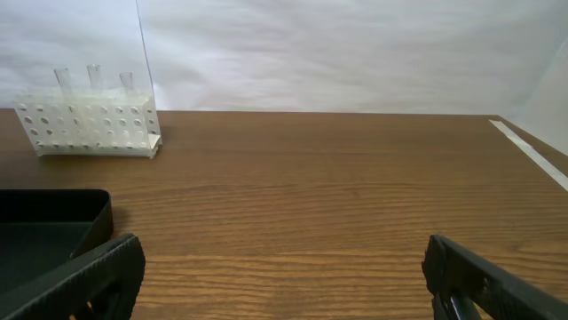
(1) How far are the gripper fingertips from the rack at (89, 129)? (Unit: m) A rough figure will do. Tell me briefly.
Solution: 0.44m in a straight line.
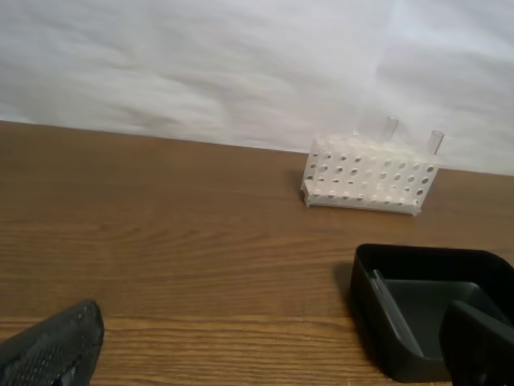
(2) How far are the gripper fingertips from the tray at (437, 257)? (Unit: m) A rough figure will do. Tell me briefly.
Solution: 0.34m in a straight line.
